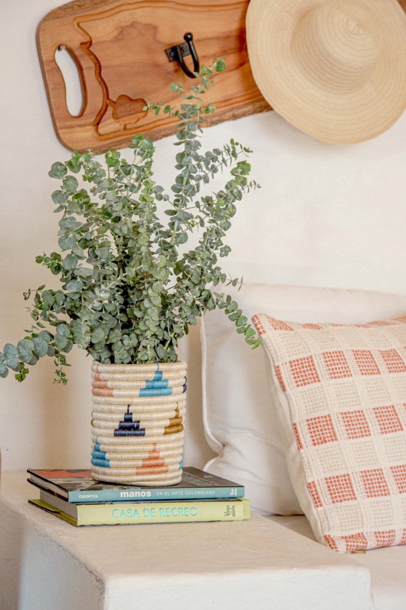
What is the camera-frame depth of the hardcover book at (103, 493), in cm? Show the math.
Edge pixels: (36, 486), (238, 483)
Real span across the view ≈ 35.6 cm
Span in pixels = sqrt((238 - 36)^2 + (486 - 483)^2) = 202 px
Focal length ≈ 1290 px
Depth = focal length * real span / span in pixels = 1290 * 35.6 / 202 = 227.3 cm
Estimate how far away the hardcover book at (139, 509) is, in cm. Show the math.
Edge pixels: (31, 503), (251, 511)
Real span across the view ≈ 38.2 cm
Span in pixels = sqrt((251 - 31)^2 + (511 - 503)^2) = 220 px
Depth = focal length * real span / span in pixels = 1290 * 38.2 / 220 = 224.0 cm
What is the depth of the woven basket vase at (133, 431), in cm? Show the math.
Edge pixels: (138, 363), (138, 486)
Real span across the view ≈ 21.8 cm
Span in pixels = 486 - 363 = 123 px
Depth = focal length * real span / span in pixels = 1290 * 21.8 / 123 = 228.6 cm
